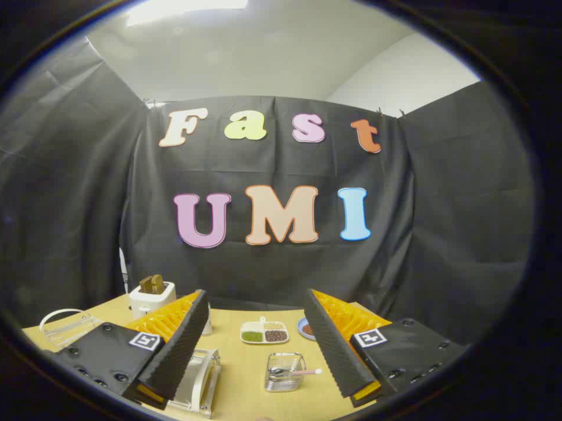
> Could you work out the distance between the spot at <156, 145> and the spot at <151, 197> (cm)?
roughly 37.7 centimeters
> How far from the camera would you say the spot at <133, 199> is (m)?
roughly 0.837 meters
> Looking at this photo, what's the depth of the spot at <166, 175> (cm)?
roughly 91.1 centimeters
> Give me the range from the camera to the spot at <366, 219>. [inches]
roughly 38.1 inches
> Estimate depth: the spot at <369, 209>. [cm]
roughly 97.9 centimeters
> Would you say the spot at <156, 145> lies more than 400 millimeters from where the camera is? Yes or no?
yes
